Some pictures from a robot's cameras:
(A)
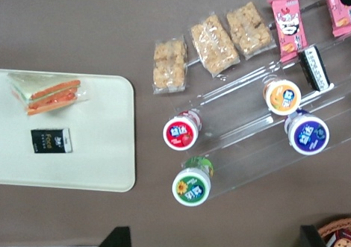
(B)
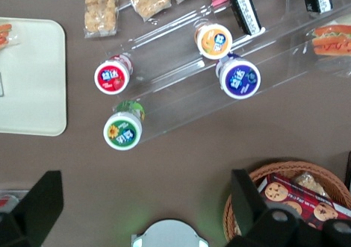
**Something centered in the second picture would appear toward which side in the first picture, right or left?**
right

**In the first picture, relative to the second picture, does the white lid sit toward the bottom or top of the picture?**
bottom

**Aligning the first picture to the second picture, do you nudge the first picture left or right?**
left

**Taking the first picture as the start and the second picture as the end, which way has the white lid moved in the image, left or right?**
left

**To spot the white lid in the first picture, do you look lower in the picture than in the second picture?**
yes

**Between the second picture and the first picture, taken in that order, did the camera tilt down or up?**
up

